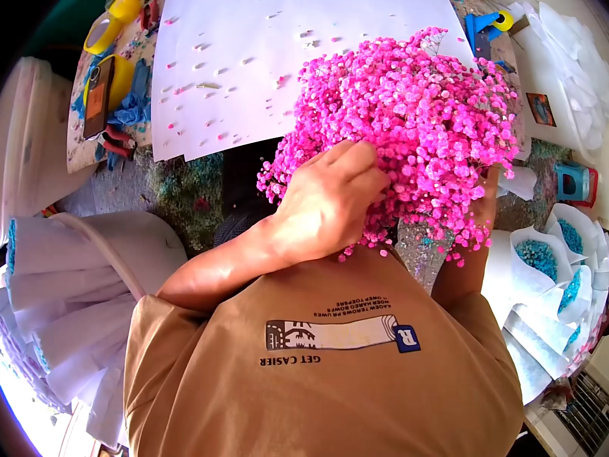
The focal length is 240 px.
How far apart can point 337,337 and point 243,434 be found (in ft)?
0.379

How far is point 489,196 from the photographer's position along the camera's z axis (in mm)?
253

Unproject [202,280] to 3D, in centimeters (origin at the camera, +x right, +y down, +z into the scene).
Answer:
(-12.4, 6.1, 25.9)

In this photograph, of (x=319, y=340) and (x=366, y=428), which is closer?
(x=366, y=428)

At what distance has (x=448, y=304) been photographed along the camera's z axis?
0.340 metres

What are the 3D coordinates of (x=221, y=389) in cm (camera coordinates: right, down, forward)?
(-6.9, 12.5, 14.5)

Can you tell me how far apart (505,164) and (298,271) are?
264 millimetres

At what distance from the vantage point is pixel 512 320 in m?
0.776

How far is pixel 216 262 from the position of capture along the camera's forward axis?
0.841ft

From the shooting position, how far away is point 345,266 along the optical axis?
269 mm

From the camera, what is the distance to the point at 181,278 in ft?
0.882

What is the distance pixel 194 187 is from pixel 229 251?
0.809m

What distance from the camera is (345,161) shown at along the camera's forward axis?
187 millimetres

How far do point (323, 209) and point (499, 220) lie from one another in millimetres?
1584

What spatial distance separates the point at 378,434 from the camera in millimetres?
108

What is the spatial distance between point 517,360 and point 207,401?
138.7cm

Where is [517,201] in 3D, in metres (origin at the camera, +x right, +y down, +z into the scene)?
(1.533, -0.225, 1.172)

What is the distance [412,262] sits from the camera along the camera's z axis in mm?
1176

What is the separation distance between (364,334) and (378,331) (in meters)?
0.014
